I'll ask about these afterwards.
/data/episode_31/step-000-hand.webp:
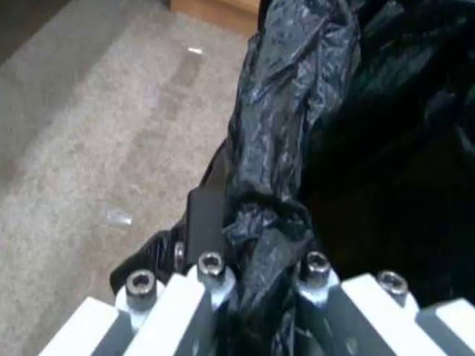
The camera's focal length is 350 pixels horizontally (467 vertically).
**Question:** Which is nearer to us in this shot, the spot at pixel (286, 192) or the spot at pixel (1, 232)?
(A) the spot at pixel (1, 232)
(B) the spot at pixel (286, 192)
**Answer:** (B) the spot at pixel (286, 192)

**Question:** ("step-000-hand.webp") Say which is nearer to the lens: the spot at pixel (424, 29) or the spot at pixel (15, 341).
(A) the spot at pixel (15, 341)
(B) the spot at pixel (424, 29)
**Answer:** (B) the spot at pixel (424, 29)

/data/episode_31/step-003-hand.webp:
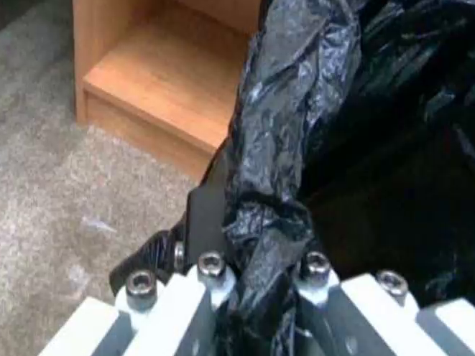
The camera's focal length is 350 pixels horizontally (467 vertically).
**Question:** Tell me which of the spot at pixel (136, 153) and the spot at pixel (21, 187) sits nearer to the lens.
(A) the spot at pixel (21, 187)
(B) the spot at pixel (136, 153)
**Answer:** (A) the spot at pixel (21, 187)

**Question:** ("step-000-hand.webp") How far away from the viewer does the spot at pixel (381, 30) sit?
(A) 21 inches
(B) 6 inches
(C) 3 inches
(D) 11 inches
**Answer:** (B) 6 inches

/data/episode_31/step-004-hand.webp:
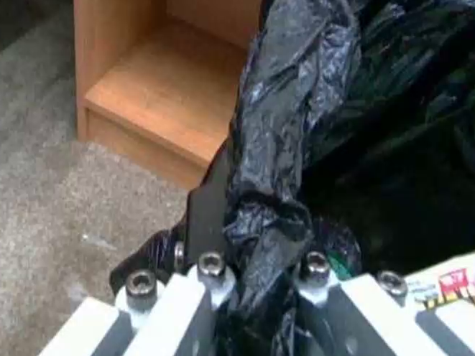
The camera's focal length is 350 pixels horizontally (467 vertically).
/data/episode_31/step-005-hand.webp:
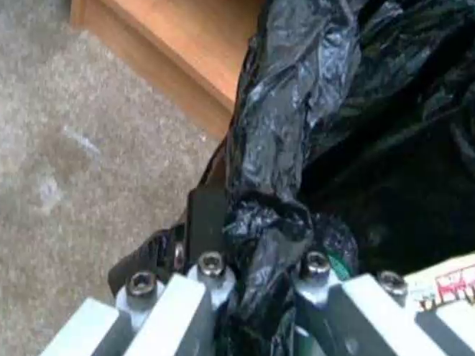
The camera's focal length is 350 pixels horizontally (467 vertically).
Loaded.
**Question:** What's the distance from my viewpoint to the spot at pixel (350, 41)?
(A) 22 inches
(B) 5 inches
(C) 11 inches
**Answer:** (B) 5 inches

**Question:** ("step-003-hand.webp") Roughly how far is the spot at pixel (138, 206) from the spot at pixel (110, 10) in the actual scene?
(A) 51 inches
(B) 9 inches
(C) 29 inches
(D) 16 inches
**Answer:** (B) 9 inches

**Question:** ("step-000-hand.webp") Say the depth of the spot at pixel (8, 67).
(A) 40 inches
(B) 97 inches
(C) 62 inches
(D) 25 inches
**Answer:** (D) 25 inches

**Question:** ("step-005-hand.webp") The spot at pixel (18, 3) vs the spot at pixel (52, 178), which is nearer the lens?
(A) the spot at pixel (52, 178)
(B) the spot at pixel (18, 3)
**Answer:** (A) the spot at pixel (52, 178)

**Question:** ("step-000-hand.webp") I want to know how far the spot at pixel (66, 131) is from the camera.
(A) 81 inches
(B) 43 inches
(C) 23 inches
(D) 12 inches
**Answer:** (C) 23 inches

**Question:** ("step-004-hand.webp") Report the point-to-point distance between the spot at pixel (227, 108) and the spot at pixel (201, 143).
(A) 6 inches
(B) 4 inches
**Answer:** (B) 4 inches

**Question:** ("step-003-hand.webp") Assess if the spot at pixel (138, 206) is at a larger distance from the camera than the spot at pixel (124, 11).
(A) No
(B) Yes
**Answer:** (A) No

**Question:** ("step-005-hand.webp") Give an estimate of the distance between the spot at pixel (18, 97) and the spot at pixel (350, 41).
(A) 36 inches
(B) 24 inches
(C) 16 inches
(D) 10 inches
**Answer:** (C) 16 inches

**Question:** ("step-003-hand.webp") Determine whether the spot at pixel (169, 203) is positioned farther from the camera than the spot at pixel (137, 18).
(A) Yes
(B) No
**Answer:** (B) No

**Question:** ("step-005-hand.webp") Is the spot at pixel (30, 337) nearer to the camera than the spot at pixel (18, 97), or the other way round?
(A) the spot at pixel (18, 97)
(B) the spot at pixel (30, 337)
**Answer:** (B) the spot at pixel (30, 337)

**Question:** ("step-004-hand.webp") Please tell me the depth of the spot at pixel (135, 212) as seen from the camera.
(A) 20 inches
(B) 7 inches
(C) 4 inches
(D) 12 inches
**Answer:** (A) 20 inches

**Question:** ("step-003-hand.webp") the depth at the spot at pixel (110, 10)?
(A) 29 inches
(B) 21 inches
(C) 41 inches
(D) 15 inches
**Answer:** (B) 21 inches

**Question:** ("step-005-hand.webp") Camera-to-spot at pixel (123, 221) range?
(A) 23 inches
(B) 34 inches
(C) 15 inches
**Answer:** (C) 15 inches

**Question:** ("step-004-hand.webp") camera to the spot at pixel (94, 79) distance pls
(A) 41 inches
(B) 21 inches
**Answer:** (B) 21 inches

